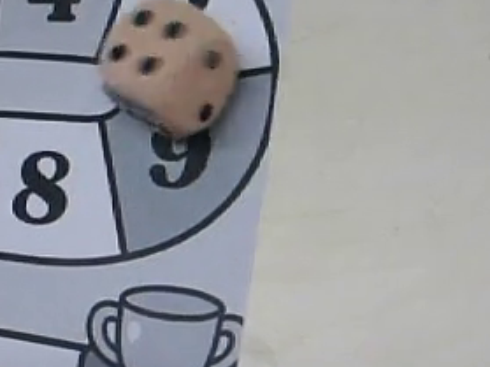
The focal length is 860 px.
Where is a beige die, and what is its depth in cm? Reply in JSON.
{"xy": [167, 62], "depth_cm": 23.6}
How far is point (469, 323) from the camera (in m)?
0.222
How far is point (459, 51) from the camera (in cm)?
23.6
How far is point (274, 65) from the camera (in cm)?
25.2
